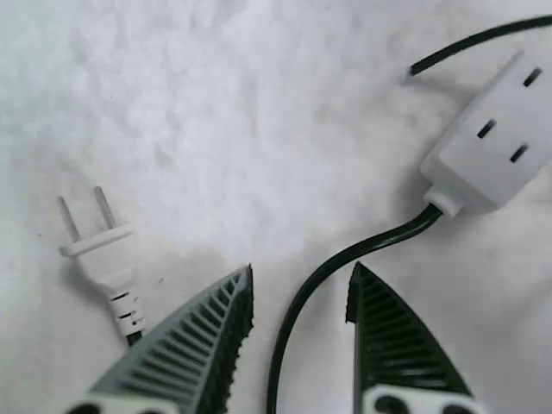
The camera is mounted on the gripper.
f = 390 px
nearer of the white outlet socket at [496, 142] and the white table at [216, 103] - The white outlet socket
point [21, 304] observed depth - 13.6 cm
camera range to point [31, 213] - 13.9 cm
